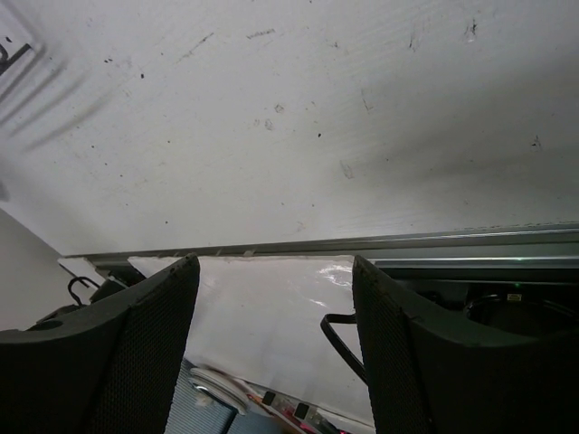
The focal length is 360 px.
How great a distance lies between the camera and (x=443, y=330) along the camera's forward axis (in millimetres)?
73

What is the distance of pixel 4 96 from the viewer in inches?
13.13

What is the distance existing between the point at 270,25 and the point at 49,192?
0.465m

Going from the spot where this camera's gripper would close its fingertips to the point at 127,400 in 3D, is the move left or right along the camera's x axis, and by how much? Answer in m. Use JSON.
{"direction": "left", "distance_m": 0.033}

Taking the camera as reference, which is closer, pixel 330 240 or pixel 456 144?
pixel 456 144

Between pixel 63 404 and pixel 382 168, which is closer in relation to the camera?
pixel 63 404

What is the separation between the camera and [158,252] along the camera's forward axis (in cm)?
47.0

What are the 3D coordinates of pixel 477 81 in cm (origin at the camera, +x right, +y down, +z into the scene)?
(7.5, -5.6, 14.0)

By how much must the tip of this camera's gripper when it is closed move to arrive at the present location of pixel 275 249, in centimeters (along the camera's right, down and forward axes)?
(-0.7, 0.7, 17.1)

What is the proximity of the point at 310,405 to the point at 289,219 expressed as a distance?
2.106 feet

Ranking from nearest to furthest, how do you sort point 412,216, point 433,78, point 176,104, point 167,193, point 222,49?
point 433,78 → point 222,49 → point 412,216 → point 176,104 → point 167,193

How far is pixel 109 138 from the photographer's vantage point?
30.6 cm

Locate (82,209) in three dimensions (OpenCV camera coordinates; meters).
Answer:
(-0.282, -0.018, 0.479)

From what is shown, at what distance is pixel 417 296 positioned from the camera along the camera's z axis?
10.0 centimetres

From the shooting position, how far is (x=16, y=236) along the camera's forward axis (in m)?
0.791

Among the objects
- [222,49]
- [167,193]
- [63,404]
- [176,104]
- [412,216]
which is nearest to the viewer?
[63,404]

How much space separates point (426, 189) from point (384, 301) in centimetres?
11.3

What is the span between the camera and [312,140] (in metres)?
0.202

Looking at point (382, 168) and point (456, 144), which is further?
point (382, 168)

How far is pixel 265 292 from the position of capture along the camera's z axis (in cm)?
39.2

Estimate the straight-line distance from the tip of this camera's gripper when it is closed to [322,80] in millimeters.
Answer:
91

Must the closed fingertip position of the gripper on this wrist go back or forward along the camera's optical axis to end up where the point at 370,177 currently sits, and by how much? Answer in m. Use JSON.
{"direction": "forward", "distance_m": 0.054}

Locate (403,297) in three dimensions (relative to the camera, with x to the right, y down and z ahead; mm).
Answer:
(31, 21, 97)

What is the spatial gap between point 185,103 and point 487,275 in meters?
0.217

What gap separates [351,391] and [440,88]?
0.510m

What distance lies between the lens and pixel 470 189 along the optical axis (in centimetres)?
17.9

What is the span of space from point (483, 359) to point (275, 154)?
190 mm
